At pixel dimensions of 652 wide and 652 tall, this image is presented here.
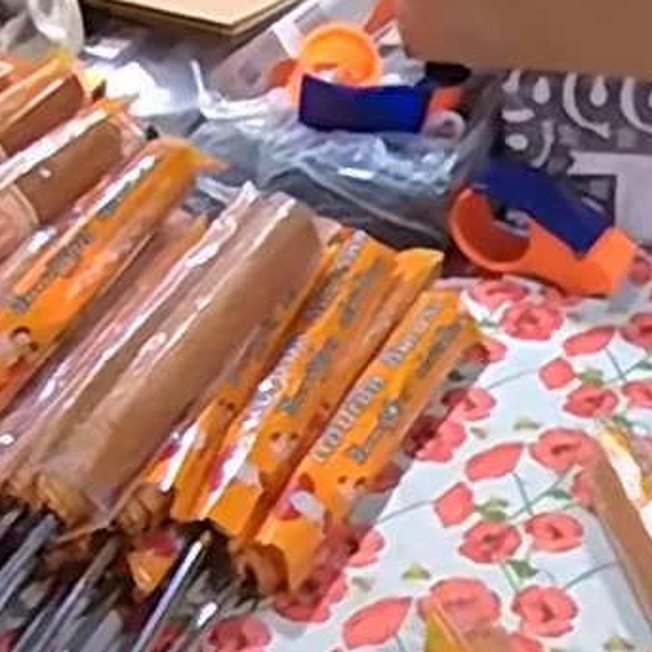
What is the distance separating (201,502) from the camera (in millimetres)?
730

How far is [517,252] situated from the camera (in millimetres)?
1050

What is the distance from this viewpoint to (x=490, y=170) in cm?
104.3

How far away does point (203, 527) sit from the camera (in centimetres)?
71.4

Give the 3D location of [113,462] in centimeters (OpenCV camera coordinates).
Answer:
(-12.9, 8.3, 71.6)

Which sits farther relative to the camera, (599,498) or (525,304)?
(525,304)

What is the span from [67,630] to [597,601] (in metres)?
0.33

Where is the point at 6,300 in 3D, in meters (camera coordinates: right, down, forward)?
(-0.211, -0.016, 0.789)

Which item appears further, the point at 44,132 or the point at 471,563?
the point at 44,132

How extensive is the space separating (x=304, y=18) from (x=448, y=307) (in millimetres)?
394

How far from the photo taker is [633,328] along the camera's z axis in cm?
98.0

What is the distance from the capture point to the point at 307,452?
30.75 inches

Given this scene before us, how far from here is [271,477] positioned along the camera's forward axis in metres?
0.75

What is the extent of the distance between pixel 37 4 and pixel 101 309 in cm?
63.6

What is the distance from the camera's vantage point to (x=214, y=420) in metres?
0.78

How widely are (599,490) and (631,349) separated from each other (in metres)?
0.18

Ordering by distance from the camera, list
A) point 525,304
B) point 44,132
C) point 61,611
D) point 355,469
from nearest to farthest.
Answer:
point 61,611 → point 355,469 → point 44,132 → point 525,304

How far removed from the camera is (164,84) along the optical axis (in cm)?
130.6

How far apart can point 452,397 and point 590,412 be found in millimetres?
103

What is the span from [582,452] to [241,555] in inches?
10.62

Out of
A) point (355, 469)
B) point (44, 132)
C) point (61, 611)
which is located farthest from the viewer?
point (44, 132)

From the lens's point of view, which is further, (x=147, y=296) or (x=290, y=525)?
(x=147, y=296)

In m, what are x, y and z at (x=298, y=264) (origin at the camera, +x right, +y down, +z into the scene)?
(-0.020, -0.043, 0.862)
